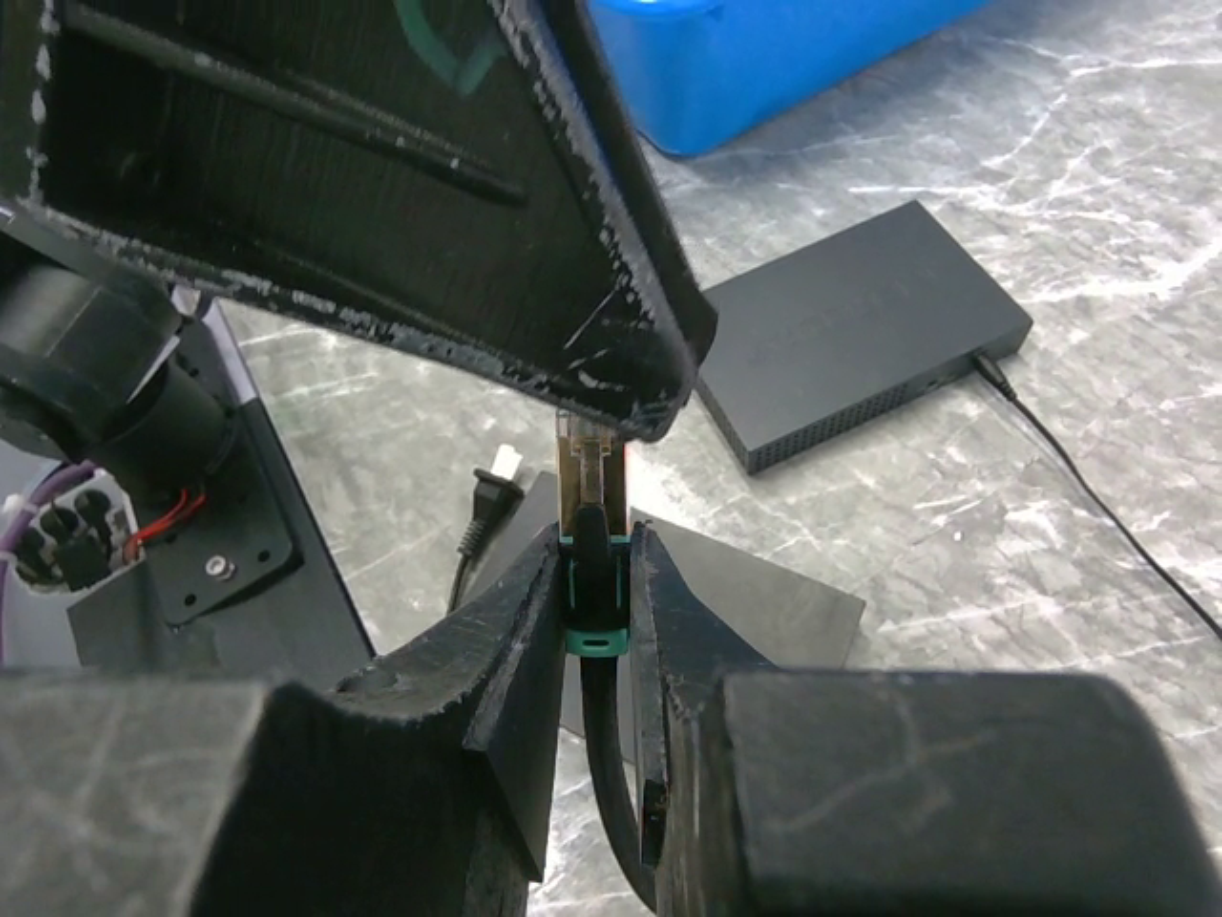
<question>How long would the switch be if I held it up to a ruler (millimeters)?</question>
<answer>159</answer>
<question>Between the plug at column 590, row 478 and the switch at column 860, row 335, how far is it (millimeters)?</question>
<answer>285</answer>
